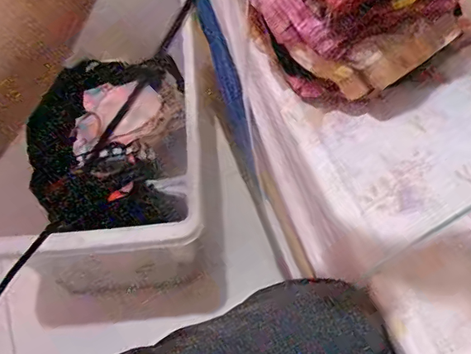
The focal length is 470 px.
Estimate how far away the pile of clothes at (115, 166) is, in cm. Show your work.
Edges: (99, 60), (99, 229)
True size ~ 33.1 cm
Apparent size = 229 - 60 = 169 px
Depth = focal length * true size / apparent size = 470 * 33.1 / 169 = 92.1 cm
